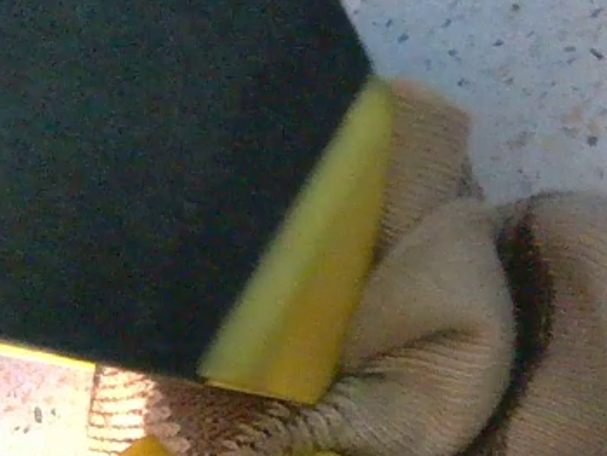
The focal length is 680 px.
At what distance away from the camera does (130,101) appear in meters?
0.053

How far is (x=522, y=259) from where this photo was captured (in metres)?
0.102

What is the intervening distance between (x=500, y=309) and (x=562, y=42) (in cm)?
6.1

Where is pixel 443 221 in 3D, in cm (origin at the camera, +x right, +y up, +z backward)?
(1.9, 0.1, -9.7)

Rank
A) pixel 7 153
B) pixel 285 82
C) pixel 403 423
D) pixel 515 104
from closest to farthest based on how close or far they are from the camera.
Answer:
pixel 7 153 < pixel 285 82 < pixel 403 423 < pixel 515 104

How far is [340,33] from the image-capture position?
73 mm

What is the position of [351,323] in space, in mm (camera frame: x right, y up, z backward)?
(6, -13, -95)

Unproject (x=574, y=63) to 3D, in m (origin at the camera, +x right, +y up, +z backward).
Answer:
(0.047, 0.029, -0.125)

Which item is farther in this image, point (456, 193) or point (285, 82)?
point (456, 193)

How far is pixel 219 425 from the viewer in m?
0.087

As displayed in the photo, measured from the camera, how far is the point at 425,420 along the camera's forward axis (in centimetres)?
9.3

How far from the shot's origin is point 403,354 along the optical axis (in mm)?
94

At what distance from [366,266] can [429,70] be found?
6.1 cm

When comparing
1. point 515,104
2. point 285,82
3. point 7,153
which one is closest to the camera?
point 7,153

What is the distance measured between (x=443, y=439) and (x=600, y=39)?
0.250 feet

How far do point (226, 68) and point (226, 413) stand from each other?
0.047 meters

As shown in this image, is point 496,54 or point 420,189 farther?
point 496,54

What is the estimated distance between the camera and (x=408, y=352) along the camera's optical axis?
0.094 meters

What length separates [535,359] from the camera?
98 millimetres

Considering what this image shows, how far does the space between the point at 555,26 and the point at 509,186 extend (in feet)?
0.109

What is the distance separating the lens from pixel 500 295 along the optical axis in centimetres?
9.2

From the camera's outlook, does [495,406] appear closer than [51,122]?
No

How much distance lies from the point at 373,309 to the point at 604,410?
32mm
